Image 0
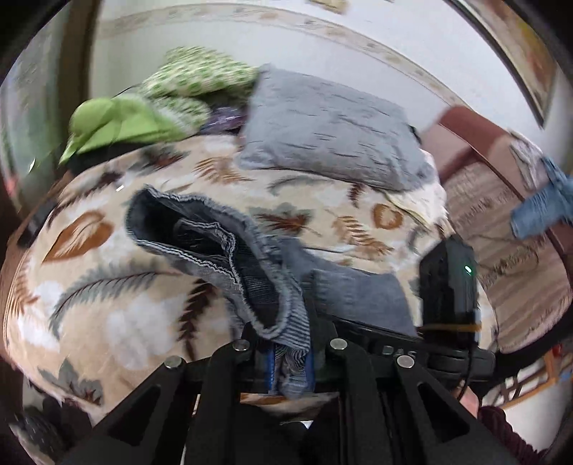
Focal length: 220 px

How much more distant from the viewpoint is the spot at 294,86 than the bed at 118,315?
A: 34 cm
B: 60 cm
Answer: A
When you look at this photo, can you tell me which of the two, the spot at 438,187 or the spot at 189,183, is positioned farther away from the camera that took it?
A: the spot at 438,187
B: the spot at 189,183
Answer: A
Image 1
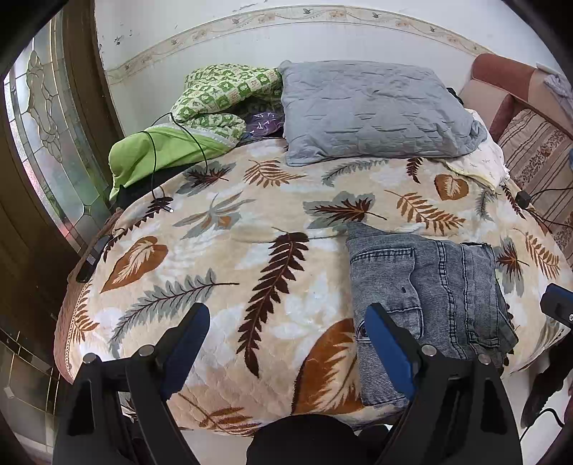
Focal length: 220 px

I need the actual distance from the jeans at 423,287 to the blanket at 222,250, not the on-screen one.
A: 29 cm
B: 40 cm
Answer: A
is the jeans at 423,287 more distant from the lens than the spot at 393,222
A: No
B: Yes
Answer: A
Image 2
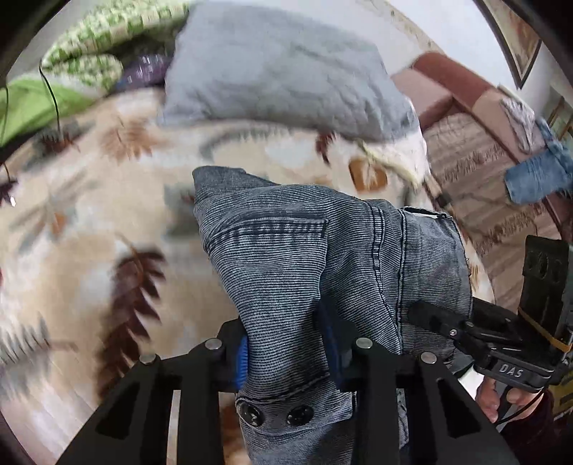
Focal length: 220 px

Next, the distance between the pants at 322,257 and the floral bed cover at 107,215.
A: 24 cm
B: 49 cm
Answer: A
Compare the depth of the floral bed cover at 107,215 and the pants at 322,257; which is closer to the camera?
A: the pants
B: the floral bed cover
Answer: A
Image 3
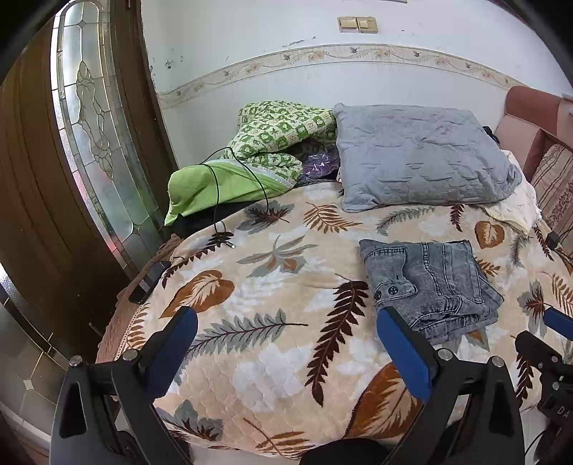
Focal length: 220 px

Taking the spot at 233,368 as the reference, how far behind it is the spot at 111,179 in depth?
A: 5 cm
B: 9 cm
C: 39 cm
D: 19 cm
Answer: C
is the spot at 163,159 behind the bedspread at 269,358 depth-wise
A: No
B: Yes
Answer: B
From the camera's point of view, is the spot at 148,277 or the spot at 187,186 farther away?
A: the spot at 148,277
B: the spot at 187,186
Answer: B
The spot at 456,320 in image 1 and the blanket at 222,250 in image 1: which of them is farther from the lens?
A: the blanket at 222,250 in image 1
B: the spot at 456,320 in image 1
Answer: A
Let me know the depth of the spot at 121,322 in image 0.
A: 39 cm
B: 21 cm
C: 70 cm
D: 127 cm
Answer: B
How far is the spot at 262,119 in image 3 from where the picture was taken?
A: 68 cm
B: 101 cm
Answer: A
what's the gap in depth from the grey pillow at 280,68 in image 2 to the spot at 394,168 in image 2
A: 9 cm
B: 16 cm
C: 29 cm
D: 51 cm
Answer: B
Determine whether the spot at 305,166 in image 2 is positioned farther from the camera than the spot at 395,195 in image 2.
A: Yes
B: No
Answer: B
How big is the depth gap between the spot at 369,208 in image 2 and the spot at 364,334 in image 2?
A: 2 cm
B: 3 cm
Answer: B
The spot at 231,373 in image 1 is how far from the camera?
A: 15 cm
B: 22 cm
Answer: B
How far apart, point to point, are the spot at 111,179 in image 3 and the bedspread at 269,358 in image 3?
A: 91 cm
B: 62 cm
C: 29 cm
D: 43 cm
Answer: A
